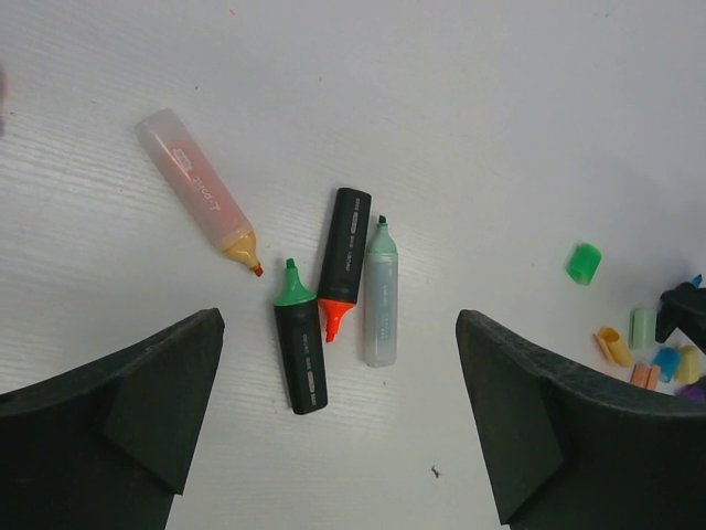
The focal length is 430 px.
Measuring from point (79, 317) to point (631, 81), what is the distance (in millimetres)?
501

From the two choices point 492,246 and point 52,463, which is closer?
point 52,463

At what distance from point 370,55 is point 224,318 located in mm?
195

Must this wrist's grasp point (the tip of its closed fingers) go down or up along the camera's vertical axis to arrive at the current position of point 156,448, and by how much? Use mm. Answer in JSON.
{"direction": "down", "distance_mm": 26}

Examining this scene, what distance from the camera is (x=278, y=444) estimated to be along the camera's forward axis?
0.906 ft

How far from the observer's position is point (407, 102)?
0.30m

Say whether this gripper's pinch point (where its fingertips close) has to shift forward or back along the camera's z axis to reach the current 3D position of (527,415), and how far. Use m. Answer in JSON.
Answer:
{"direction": "back", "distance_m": 0.058}

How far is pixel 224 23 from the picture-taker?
24.3 centimetres

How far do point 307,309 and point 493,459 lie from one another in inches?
6.49

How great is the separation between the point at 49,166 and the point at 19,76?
42 mm

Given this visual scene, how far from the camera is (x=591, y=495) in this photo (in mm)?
69

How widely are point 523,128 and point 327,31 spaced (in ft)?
0.59

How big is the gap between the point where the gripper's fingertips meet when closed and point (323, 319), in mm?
135

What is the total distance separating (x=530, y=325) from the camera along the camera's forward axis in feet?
1.23

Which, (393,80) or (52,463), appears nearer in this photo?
(52,463)

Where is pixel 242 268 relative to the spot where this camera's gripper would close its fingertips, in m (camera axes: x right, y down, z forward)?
(-0.062, -0.018, 0.108)

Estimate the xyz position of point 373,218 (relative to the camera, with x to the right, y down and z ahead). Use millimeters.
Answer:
(12, -36, 296)

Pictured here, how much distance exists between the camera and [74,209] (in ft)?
0.71

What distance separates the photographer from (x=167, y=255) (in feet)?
0.78

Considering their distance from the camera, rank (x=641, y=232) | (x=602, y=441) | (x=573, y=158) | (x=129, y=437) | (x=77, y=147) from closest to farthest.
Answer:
1. (x=602, y=441)
2. (x=129, y=437)
3. (x=77, y=147)
4. (x=573, y=158)
5. (x=641, y=232)

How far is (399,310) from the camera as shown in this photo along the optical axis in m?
0.31

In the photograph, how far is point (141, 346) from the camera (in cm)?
10.9

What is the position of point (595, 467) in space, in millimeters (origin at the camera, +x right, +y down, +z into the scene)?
(37, 30, 66)

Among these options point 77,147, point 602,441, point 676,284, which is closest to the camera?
point 602,441

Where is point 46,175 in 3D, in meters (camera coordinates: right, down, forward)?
(-0.152, -0.047, 0.210)

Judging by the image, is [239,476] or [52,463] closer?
[52,463]

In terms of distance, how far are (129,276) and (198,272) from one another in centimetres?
3.5
